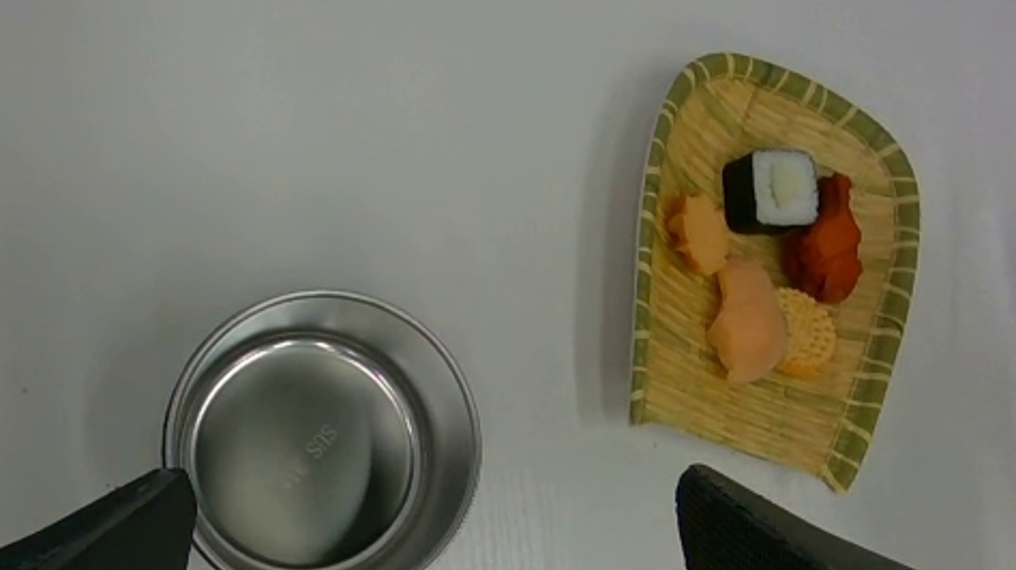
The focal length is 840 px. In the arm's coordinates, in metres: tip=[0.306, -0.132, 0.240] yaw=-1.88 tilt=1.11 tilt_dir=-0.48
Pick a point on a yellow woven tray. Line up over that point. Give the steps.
Yellow woven tray: at (734, 106)
Where the gripper would land: (269, 532)
Offset right in the image ≈ 0.235 m
Offset up in the image ≈ 0.224 m
Image right, in the arm's axes = (cos(yaw), sin(yaw)) = (cos(-1.88), sin(-1.88)) = (-0.304, -0.953)
Image up, in the arm's axes = (-sin(yaw), cos(yaw)) = (0.953, -0.304)
Move = offset right × image right + offset up × image up = 0.235 × (-0.304, -0.953) + 0.224 × (0.953, -0.304) = (0.142, -0.292) m
New position = tip + move = (0.306, -0.132) + (0.142, -0.292) = (0.448, -0.424) m
Length of the move = √(0.142² + (-0.292)²) = 0.325 m
Lined up already (within 0.02 m)? 0.325 ≥ 0.02, so no
